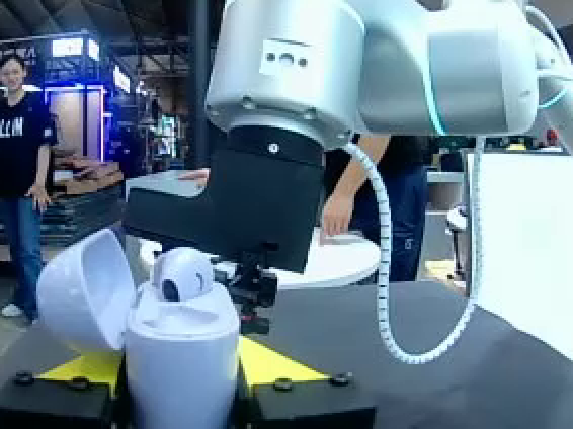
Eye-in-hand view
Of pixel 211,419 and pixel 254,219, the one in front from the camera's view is pixel 211,419.
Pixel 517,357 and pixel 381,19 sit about 42.1 cm from each other.
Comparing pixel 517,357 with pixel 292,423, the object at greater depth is pixel 517,357.
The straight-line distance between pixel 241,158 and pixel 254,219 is 3.5 cm.
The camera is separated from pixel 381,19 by 27.3 cm.
